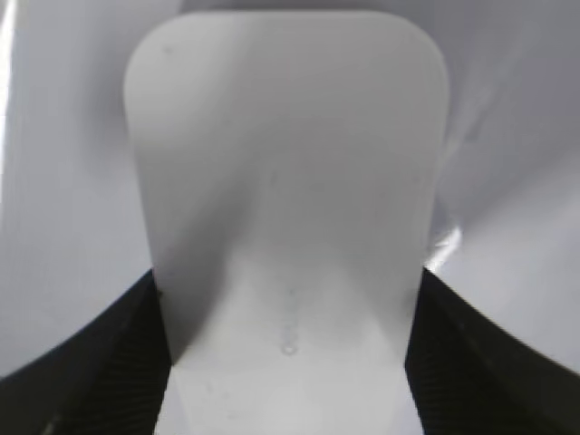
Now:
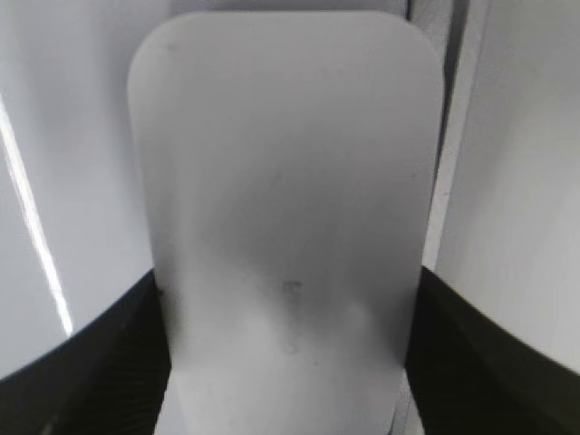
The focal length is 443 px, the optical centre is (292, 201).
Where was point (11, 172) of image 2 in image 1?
out of view
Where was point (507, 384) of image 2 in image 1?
on the gripper
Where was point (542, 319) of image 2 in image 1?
out of view
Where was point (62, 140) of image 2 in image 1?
out of view
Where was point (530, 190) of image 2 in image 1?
out of view
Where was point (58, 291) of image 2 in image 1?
out of view
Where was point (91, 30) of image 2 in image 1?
out of view
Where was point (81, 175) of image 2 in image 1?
out of view
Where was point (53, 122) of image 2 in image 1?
out of view
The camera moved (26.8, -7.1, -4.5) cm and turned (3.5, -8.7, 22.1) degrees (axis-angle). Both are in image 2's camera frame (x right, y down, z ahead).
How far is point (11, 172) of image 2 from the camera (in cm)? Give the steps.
In image 1: out of view, so can't triangulate
Estimated depth ≈ 13.1 cm
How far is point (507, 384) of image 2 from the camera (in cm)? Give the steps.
In image 1: it moves with the camera, so can't triangulate
Estimated depth ≈ 6.8 cm
